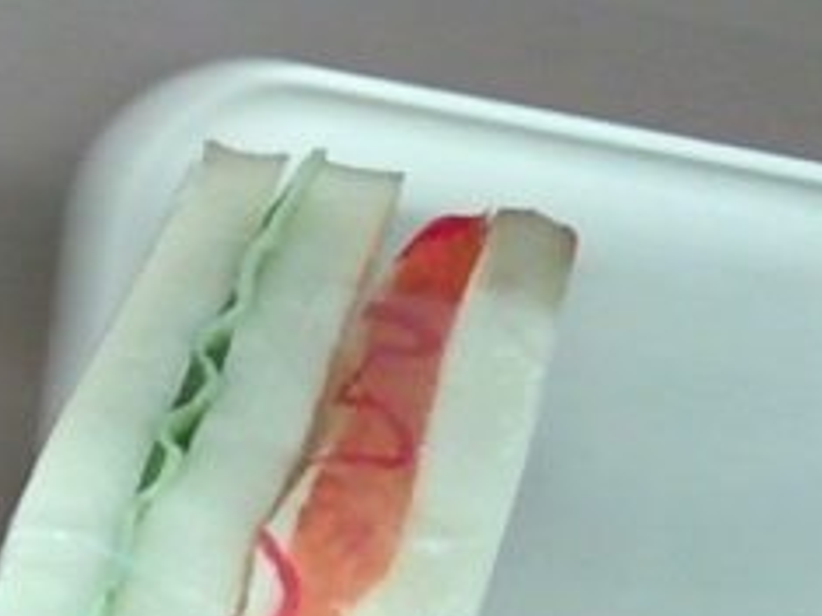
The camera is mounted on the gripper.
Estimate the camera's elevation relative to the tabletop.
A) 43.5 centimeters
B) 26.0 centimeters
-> B)
